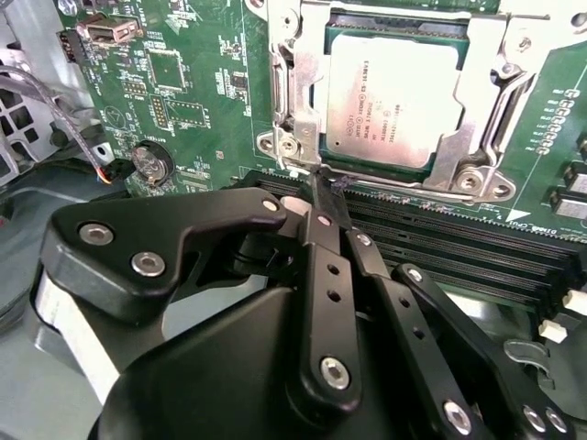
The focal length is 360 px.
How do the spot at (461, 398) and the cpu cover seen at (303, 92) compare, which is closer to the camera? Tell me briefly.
I'd say the spot at (461, 398).
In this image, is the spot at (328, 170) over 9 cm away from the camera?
yes
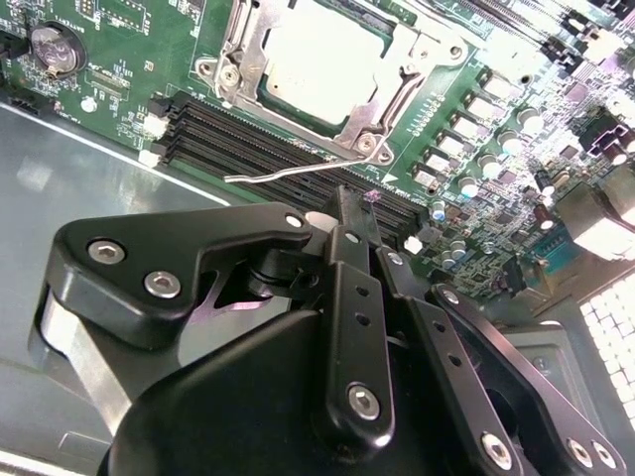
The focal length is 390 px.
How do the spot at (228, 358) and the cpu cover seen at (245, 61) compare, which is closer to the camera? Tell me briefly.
I'd say the spot at (228, 358).
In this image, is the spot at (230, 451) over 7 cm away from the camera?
no
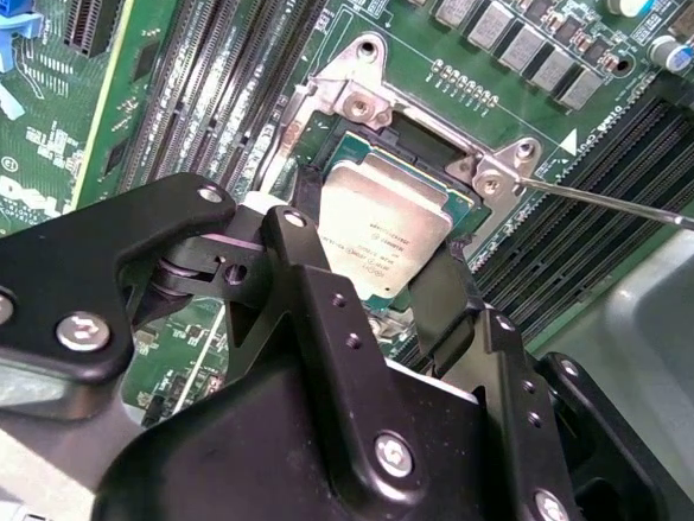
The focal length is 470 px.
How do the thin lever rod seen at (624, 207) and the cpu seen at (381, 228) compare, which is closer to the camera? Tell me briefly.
I'd say the thin lever rod.
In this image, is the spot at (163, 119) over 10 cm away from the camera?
yes
